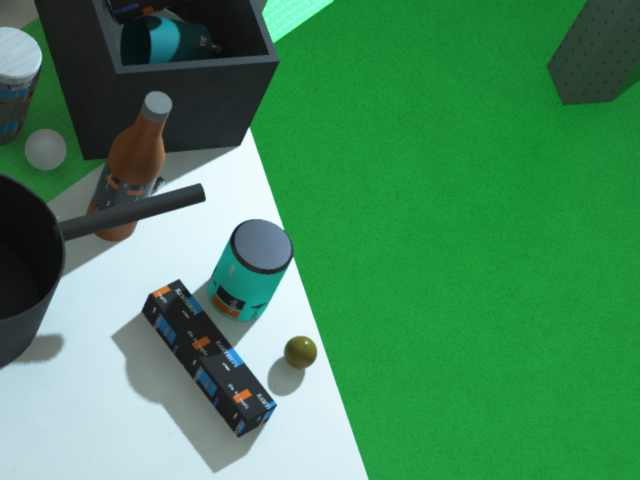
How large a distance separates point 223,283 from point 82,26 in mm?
343

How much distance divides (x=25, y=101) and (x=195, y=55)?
22.5 cm

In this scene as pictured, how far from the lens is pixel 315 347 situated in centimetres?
256.6

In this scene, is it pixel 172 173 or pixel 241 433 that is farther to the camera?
pixel 172 173

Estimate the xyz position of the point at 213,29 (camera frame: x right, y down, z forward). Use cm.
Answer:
(-13.0, -25.6, 274.9)

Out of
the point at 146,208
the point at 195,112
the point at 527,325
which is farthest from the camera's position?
the point at 527,325

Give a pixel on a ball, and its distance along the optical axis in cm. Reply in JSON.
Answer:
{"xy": [45, 149], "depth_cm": 259.1}

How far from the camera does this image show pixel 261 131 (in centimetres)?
384.5

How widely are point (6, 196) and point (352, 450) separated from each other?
0.480 meters

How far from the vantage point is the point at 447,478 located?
3.571 metres

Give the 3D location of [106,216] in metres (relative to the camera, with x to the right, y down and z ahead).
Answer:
(-0.233, -0.026, 2.465)

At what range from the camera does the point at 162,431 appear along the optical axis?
2484 mm

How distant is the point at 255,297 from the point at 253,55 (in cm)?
29.7

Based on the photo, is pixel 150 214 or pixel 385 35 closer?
pixel 150 214

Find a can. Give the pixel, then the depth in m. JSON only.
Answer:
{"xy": [250, 269], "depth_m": 2.508}

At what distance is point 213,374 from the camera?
2498 mm

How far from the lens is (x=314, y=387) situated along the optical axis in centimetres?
257.6

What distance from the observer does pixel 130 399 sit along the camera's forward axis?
8.184 feet

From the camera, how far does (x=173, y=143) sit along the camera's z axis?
2.682 m
